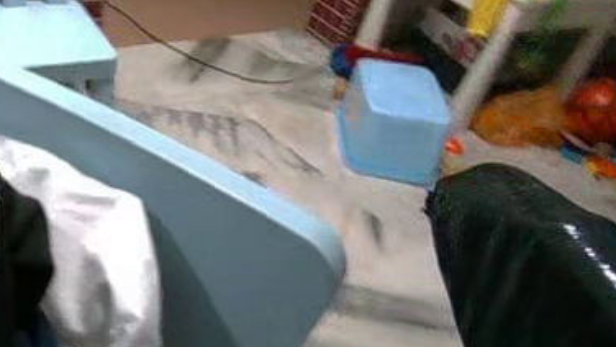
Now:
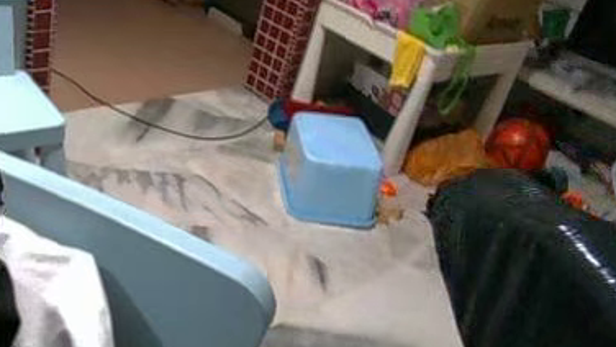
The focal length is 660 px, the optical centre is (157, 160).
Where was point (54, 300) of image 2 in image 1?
[95, 247]
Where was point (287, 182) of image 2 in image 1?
[346, 133]
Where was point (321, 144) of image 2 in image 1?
[386, 94]
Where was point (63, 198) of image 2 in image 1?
[110, 133]
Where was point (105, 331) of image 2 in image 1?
[151, 286]
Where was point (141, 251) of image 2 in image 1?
[196, 198]
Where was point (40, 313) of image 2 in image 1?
[78, 260]
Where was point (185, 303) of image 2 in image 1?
[243, 260]
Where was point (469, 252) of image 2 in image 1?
on the gripper
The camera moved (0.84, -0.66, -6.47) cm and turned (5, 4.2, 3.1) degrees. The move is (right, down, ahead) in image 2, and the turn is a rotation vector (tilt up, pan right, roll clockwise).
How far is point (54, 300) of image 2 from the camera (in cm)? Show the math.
Same point in image 1: (95, 247)
Lens distortion: small
With the camera's turn undone = (95, 247) rotated by (-5, -4.2, -3.1) degrees = (51, 312)
Parallax in y = 312 - 300 = 12 px
Pixels from centre = 312 - 160 = 152 px
Depth = (focal length * move down - pixels from centre * move ahead) / parallax = (660 * (-0.66) - 152 * (-6.47)) / 12 = (-435.6 - (-983.44)) / 12 = 547.84 / 12 = 45.7 cm
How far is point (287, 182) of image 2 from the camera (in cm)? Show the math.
Same point in image 1: (346, 133)
Lens distortion: small
With the camera's turn undone = (346, 133) rotated by (-5, -4.2, -3.1) degrees = (294, 182)
Parallax in x = 294 - 287 = 7 px, too small to triangulate
Depth: about 176.5 cm
